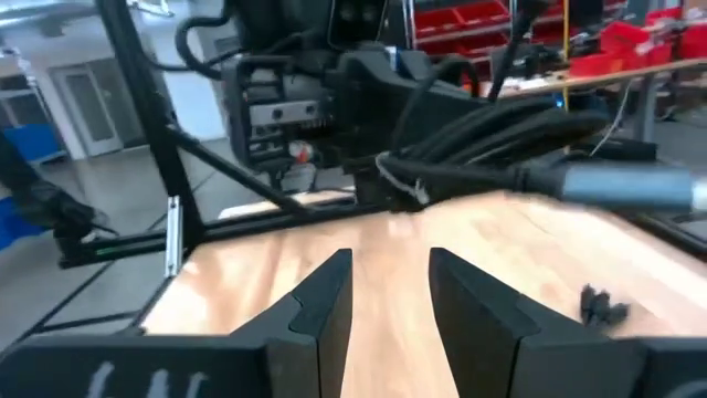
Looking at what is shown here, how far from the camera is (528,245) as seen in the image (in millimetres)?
507

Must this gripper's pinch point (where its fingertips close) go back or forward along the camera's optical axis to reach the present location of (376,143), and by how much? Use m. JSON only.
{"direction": "forward", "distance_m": 0.099}

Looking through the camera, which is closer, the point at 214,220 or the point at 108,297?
the point at 214,220

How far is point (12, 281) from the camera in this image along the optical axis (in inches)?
99.95

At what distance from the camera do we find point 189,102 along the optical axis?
15.317 feet

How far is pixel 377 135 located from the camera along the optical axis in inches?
8.12

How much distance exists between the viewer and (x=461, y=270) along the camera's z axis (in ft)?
0.282

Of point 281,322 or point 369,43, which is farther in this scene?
point 369,43

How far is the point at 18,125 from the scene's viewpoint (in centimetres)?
307.8

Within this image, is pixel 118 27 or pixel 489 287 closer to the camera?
pixel 489 287

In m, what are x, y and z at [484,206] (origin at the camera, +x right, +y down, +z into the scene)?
(0.237, 0.011, 0.652)

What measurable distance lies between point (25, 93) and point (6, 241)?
1.373m

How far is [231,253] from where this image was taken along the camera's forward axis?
2.091 feet

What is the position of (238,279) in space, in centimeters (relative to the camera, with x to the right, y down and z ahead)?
(-18.1, 12.2, 55.3)

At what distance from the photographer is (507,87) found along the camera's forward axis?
90.18 inches

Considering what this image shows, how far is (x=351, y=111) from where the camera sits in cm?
20.1

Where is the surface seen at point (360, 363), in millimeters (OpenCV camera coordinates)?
(6, 165, 361)

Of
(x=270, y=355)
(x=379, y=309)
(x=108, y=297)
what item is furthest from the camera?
(x=108, y=297)

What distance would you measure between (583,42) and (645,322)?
317.6 centimetres

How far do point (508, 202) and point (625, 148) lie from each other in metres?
2.527

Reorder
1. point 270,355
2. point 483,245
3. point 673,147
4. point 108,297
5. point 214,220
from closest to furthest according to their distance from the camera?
point 270,355 → point 483,245 → point 214,220 → point 108,297 → point 673,147

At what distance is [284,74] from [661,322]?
0.415m

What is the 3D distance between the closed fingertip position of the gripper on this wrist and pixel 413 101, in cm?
10.4

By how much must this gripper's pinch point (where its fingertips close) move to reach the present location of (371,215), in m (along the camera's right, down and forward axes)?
(0.023, 0.010, 0.587)

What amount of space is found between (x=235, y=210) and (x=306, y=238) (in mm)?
242

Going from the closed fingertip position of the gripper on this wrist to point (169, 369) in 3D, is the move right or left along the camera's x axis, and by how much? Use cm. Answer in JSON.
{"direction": "left", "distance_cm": 2.9}

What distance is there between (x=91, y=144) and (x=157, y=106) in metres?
4.691
